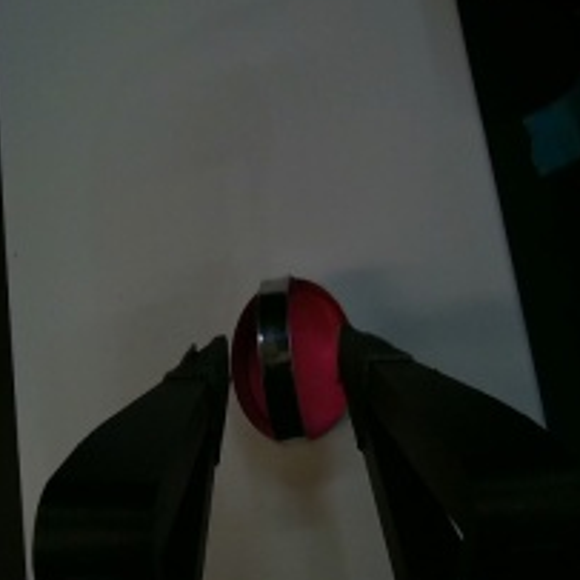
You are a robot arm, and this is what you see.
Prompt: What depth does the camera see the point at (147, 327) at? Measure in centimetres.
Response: 23.7 centimetres

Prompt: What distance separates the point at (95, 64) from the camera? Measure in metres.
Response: 0.262 metres

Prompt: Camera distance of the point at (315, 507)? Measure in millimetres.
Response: 213 millimetres

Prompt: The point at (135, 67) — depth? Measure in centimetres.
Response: 25.7 centimetres

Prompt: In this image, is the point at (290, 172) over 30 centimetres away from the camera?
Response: nope

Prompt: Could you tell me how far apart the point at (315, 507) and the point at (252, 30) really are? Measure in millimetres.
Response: 192 millimetres

